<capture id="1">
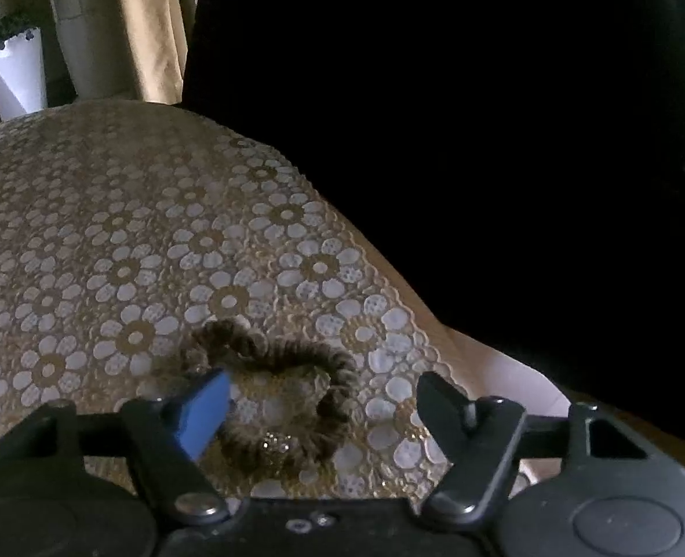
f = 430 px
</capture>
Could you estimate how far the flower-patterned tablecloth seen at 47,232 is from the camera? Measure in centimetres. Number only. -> 21.8
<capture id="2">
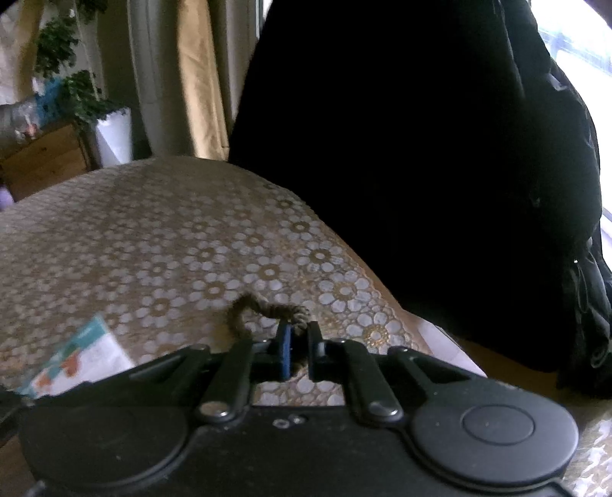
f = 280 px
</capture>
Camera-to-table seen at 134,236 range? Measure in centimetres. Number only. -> 26.5
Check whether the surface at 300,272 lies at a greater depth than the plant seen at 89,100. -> No.
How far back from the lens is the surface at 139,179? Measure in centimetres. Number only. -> 35.8
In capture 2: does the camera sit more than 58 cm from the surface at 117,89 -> Yes.
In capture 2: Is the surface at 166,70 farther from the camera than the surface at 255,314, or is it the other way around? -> surface at 166,70
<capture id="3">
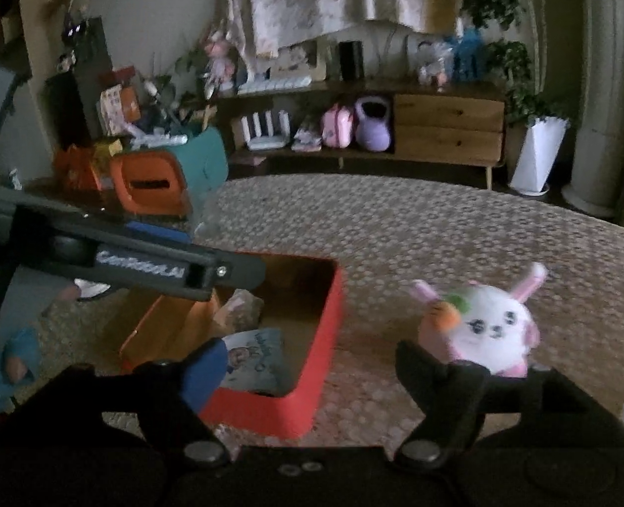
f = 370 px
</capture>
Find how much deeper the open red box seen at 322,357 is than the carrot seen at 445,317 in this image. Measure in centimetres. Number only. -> 4.7
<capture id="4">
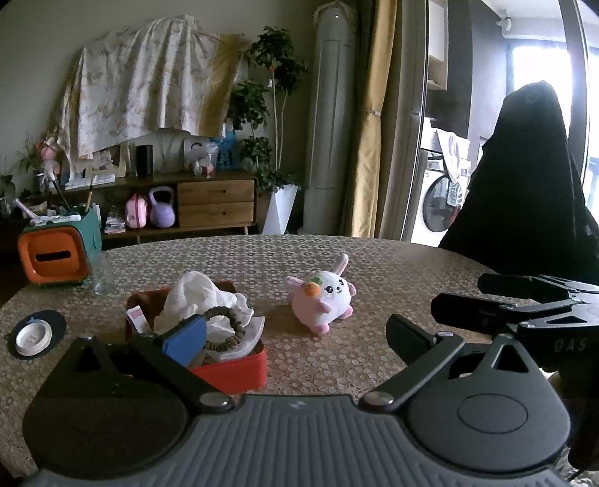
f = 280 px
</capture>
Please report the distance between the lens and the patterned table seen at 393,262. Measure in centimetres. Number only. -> 73.1
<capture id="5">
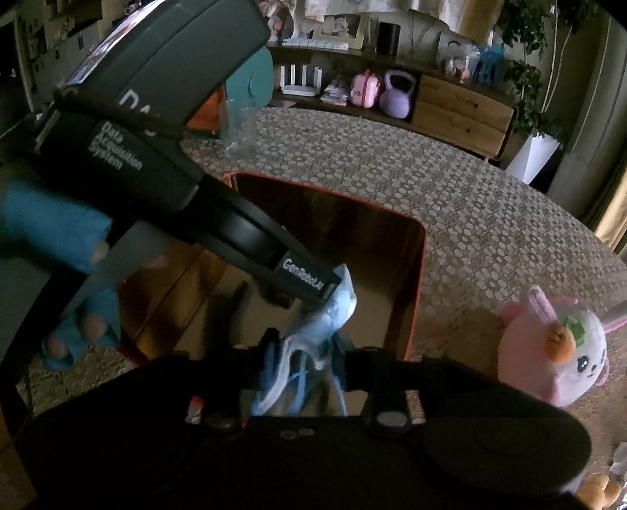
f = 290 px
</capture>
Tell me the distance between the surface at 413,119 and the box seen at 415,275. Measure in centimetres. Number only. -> 144.3
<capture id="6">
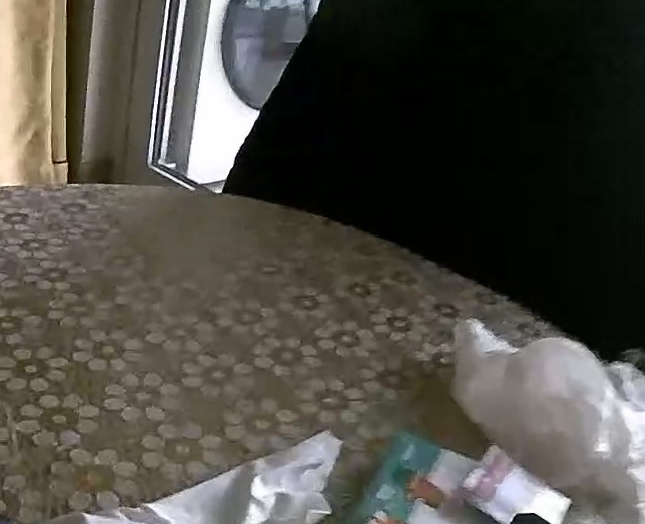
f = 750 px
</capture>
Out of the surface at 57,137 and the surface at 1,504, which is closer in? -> surface at 1,504
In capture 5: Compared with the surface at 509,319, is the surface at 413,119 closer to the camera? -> No.
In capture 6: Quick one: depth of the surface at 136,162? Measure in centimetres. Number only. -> 166.4
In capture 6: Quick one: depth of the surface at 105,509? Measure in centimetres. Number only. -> 32.0
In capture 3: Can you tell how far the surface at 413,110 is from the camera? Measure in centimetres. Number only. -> 151.5
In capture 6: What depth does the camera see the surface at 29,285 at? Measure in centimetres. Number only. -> 47.0
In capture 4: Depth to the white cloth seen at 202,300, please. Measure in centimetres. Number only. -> 32.8
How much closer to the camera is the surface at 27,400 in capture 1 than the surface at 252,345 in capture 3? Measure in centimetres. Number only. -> 21.8
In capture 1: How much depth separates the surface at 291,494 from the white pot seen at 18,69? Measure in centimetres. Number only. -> 93.9
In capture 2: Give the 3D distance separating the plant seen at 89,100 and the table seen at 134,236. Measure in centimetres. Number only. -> 154.6
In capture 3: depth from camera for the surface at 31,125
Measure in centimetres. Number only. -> 237.1
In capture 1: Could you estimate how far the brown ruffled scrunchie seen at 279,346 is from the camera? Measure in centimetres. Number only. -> 17.3
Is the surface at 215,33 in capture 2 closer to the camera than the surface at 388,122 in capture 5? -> Yes.
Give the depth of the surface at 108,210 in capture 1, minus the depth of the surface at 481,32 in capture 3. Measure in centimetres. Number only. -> -119.3
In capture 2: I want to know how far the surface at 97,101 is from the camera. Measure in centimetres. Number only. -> 108.5
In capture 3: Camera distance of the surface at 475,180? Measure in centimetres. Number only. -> 166.9
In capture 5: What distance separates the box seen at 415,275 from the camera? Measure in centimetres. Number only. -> 19.6
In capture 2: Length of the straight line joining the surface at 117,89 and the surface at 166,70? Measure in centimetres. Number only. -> 36.7
